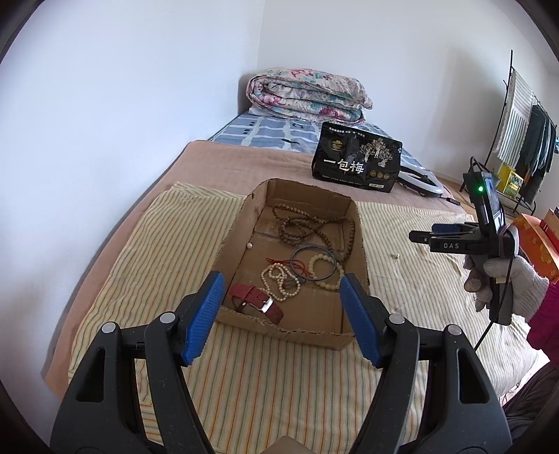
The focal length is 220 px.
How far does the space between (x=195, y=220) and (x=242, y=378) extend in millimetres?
270

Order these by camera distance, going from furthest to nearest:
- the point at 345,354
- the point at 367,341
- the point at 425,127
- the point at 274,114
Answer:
the point at 425,127
the point at 274,114
the point at 345,354
the point at 367,341

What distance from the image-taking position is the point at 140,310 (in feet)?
0.73

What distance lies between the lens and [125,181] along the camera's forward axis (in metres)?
0.35

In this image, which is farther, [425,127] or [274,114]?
[425,127]

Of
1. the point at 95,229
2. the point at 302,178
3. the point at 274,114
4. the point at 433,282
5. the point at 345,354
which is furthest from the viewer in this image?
the point at 274,114

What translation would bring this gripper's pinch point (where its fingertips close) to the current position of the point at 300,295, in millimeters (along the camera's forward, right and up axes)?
(145, 27, -65)

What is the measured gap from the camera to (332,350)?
22.2cm

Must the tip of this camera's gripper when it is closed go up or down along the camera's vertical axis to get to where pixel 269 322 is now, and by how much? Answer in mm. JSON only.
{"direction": "down", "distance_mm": 68}

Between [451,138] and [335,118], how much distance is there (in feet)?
4.67

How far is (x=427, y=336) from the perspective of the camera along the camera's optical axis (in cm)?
6.7

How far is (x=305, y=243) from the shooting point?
0.35m

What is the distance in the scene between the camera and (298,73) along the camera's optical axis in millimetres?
1001

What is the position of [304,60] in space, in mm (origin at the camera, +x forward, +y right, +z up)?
(1306, 186, 1222)

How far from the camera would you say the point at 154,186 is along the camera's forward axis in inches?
17.24

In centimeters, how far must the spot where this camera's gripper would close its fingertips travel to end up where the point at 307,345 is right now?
15.4

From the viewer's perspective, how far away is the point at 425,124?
1490mm

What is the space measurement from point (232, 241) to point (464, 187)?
2354mm

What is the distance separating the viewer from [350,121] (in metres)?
1.17

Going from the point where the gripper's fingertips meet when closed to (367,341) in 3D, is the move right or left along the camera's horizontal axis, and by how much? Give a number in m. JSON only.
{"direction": "right", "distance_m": 0.036}

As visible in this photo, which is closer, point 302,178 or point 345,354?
point 345,354

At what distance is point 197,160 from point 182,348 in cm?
56.9

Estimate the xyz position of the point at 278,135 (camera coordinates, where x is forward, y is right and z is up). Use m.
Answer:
(0.867, -0.006, 0.363)

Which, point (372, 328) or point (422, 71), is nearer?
point (372, 328)

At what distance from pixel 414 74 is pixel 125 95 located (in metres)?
1.99

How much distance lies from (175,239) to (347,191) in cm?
41.1

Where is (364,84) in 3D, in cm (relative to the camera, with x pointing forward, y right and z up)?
(138.0, 67.9, 109.0)
